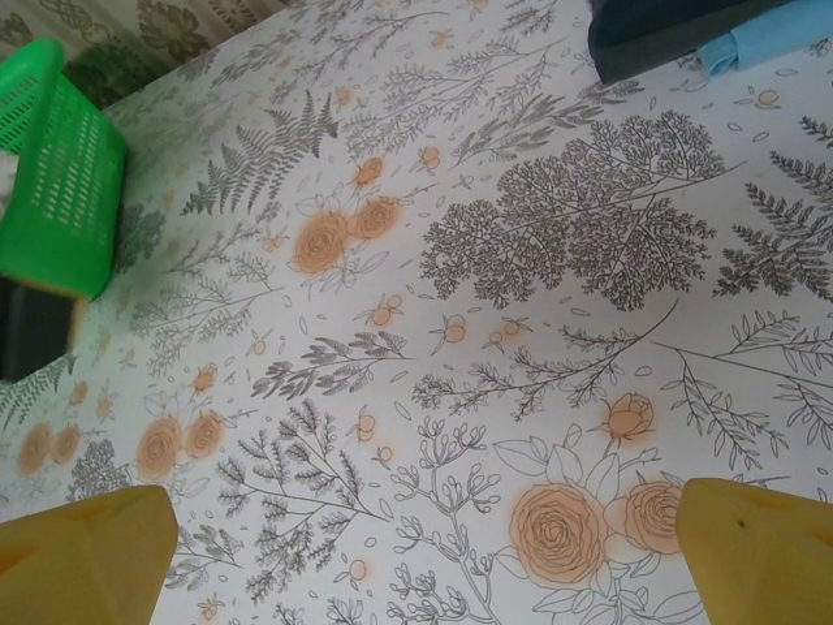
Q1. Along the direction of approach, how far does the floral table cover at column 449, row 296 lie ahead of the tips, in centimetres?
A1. about 18.0 cm

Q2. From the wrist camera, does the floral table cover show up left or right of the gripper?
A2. right

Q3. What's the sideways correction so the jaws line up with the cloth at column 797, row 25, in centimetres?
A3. right 16.8 cm

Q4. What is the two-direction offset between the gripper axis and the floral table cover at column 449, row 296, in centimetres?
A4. right 1.6 cm; down 3.6 cm

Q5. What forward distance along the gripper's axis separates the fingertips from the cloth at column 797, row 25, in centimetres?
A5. about 18.5 cm

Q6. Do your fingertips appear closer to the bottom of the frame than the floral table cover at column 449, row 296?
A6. yes

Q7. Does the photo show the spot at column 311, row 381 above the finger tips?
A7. yes

